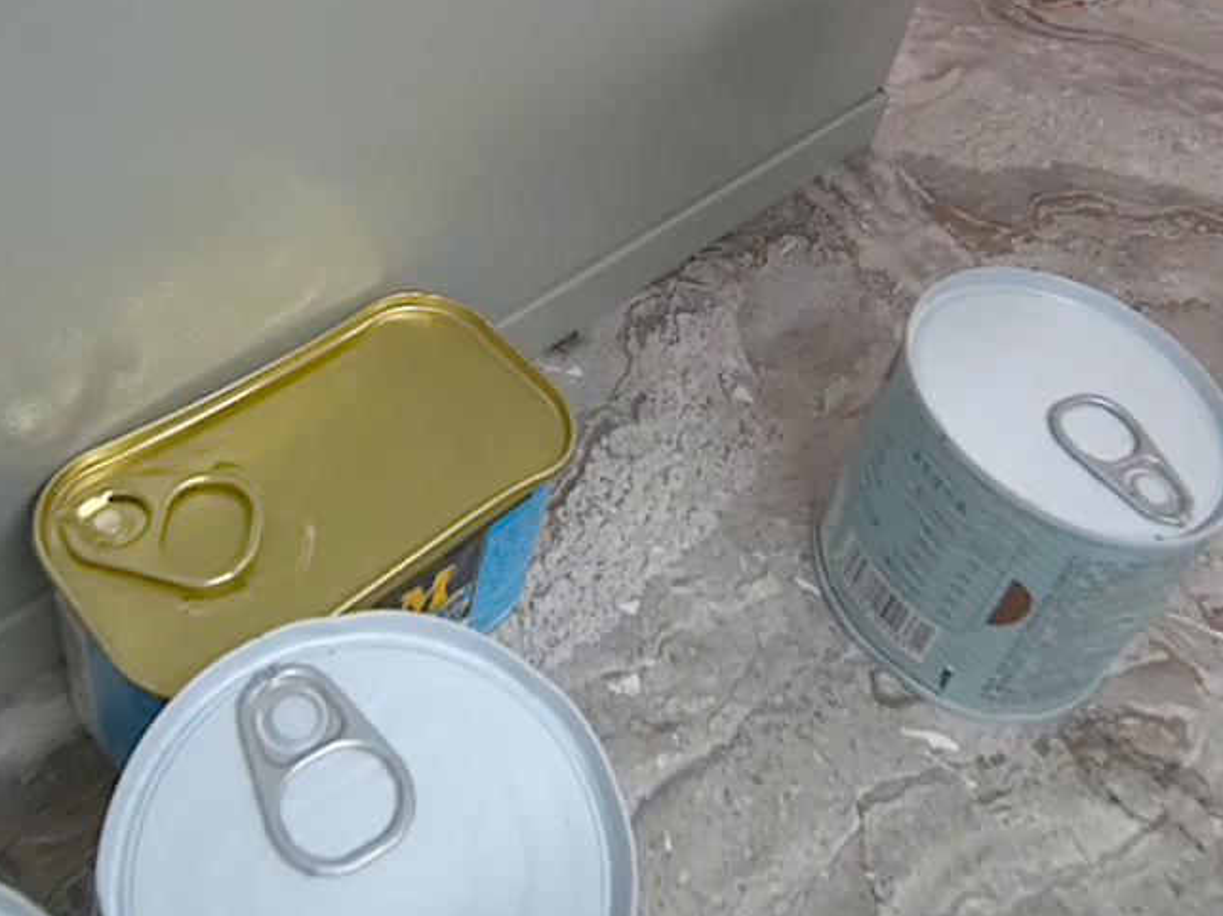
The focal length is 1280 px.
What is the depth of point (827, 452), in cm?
33.8
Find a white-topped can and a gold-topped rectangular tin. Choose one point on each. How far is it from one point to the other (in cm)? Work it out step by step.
White-topped can: pixel (1050, 452), depth: about 26.4 cm
Gold-topped rectangular tin: pixel (353, 484), depth: about 24.3 cm
Difference across the image: about 14.0 cm
Depth difference = 26.4 - 24.3 = 2.1 cm
Distance = sqrt(difference across the image^2 + depth difference^2) = sqrt(14.0^2 + 2.1^2) = 14.2 cm
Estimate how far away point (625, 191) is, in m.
0.33
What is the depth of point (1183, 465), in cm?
26.9
